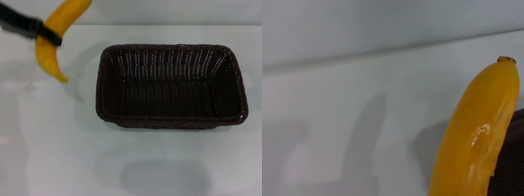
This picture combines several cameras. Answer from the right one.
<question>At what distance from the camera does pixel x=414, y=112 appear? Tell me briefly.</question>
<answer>The depth is 0.399 m.</answer>
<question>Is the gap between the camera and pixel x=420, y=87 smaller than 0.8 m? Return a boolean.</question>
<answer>true</answer>
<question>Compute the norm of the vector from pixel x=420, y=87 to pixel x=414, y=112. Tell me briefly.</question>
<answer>About 0.053 m apart.</answer>
